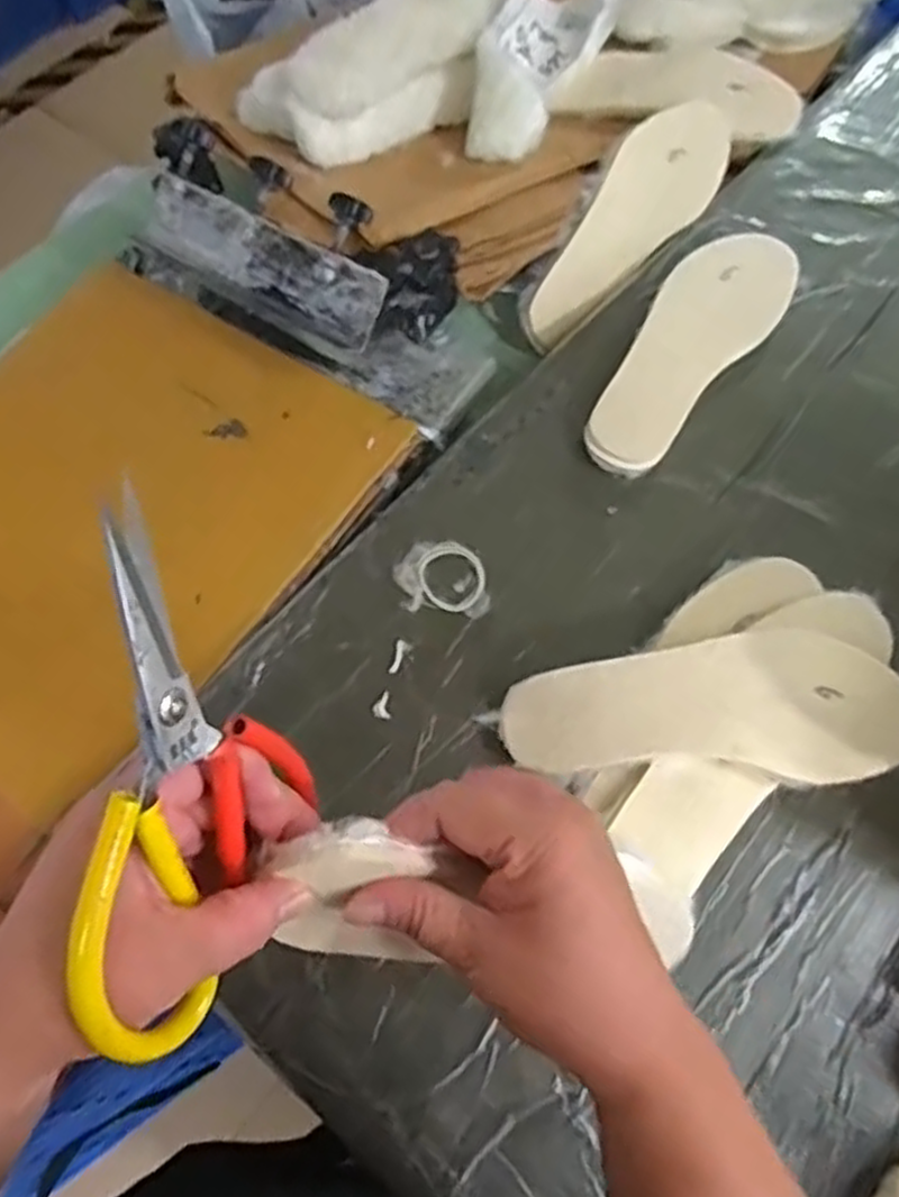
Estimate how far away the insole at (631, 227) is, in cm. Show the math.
Opposite edges: (703, 101), (545, 351)
Real size across the line of sight ≈ 26.9 cm
Size in pixels = √((703 − 545)² + (351 − 101)²) = 296 px
Focal length ≈ 830 px
Depth = focal length × real size ÷ size in pixels = 830 × 26.9 ÷ 296 = 75.4 cm
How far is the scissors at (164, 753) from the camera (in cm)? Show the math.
Opposite edges: (131, 485), (83, 1039)
Real size across the line of sight ≈ 18.8 cm
Size in pixels = √((131 − 83)² + (1039 − 485)²) = 556 px
Depth = focal length × real size ÷ size in pixels = 830 × 18.8 ÷ 556 = 28.1 cm
